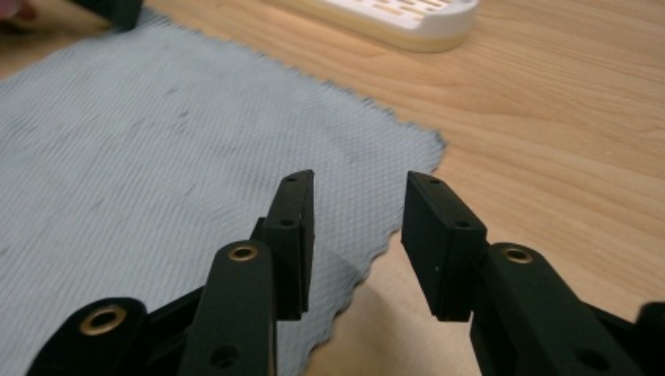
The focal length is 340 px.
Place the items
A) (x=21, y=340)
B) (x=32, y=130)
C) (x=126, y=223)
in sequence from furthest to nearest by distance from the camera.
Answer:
(x=32, y=130)
(x=126, y=223)
(x=21, y=340)

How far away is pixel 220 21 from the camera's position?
245mm

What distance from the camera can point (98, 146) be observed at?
0.167 meters

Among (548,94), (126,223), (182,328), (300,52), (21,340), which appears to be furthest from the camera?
(300,52)

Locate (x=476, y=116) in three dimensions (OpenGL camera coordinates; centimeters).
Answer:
(7.7, 3.8, -18.3)

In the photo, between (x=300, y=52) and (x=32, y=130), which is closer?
(x=32, y=130)

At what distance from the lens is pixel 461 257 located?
0.243 feet

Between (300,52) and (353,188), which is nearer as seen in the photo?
(353,188)

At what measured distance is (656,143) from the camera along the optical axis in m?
0.172

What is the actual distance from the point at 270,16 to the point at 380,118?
0.438 feet

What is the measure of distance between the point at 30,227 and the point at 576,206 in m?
0.232

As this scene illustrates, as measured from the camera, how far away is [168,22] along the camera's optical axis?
0.238 m

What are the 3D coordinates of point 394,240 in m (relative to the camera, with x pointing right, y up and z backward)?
(0.025, -0.021, -0.138)

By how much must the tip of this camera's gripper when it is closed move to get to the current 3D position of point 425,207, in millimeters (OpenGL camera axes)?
(15, 2, 26)

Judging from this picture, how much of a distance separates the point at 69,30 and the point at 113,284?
211 mm

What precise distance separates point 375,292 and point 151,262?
8.6cm

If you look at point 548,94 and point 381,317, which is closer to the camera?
point 381,317

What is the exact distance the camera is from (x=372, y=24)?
222mm

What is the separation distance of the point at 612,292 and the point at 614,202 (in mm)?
45

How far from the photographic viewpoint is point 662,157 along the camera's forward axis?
0.166m

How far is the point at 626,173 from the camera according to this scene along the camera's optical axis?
0.160m

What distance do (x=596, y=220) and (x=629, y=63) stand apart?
0.456ft

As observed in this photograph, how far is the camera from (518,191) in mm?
153

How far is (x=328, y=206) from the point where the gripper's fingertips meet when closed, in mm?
37

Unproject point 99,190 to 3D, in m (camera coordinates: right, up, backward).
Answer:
(-0.104, -0.001, -0.152)

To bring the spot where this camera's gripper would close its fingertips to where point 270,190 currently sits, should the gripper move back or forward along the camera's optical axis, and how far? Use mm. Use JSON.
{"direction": "forward", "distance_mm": 40}

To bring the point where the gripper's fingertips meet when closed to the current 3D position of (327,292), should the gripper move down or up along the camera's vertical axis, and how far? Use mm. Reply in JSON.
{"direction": "down", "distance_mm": 32}
